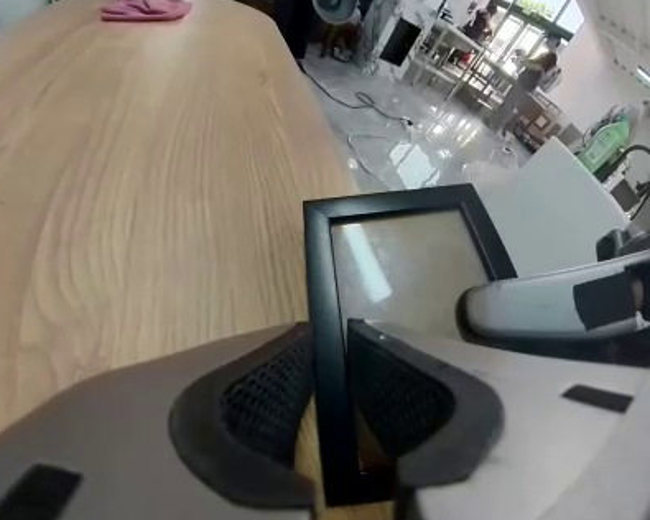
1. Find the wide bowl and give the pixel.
No wide bowl in this image
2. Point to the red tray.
No red tray in this image
